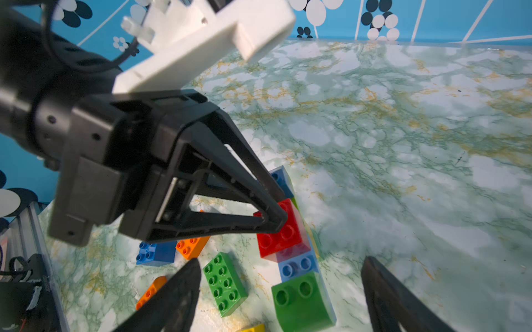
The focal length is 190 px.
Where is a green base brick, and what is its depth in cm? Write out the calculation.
Pixel: (228, 291)
Edge pixels: (210, 289), (238, 278)
Size in the image = √((238 − 210)² + (289 − 278)²) = 30 px
Physical size ≈ 3.8 cm
Depth = focal length × physical size ÷ size in the image = 190 × 3.8 ÷ 30 = 24.1 cm
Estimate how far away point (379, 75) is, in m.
0.344
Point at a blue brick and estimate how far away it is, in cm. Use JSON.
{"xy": [156, 254], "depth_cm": 27.0}
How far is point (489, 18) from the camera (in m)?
0.308
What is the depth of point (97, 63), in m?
0.098
